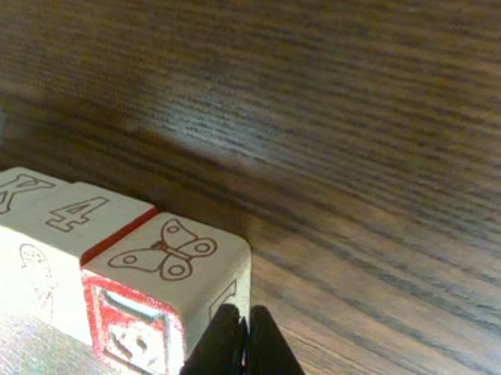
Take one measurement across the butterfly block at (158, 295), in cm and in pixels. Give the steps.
True size ~ 4.5 cm
Edges: (95, 354), (227, 232)
Apparent size = sqrt((227 - 95)**2 + (354 - 232)**2) = 180 px
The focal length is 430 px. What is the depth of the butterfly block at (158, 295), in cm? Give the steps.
Distance from the camera = focal length * true size / apparent size = 430 * 4.5 / 180 = 10.8 cm
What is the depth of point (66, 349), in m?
0.183
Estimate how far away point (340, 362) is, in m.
0.111
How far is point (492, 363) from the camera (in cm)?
9.1
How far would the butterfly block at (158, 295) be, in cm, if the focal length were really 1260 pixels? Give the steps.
Distance from the camera = focal length * true size / apparent size = 1260 * 4.5 / 180 = 31.5 cm
